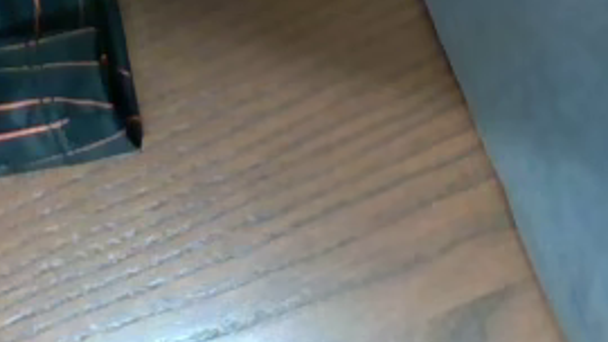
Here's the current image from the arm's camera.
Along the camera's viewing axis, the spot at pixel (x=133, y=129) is 0.205 m out.
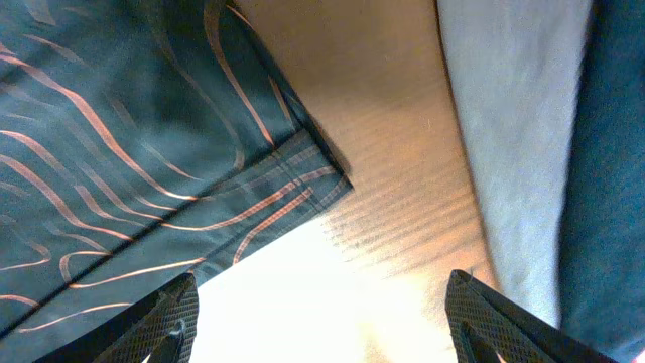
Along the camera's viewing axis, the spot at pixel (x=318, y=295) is 0.182 m out.
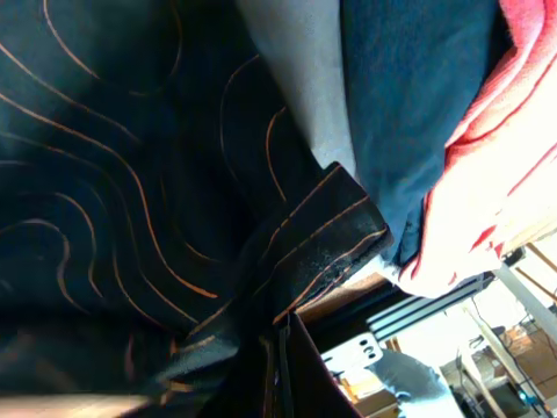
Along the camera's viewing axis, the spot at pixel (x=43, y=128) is 0.133 m out.
